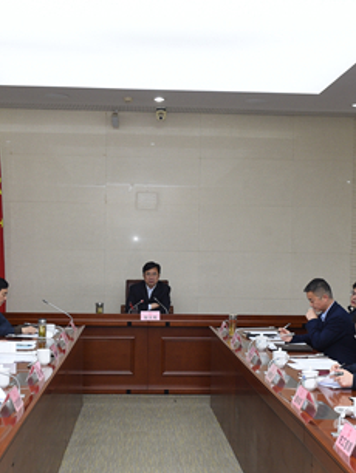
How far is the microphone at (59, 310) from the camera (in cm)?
783.6
